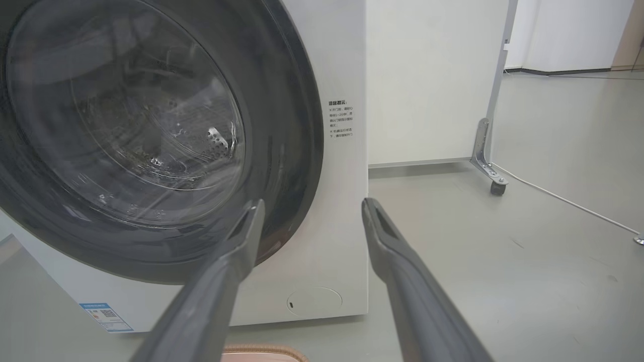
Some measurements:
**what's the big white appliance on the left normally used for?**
washing clothes

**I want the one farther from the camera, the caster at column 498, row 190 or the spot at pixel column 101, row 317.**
caster at column 498, row 190

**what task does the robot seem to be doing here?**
possibly loading or unloading laundry

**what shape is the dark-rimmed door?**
The door is round.

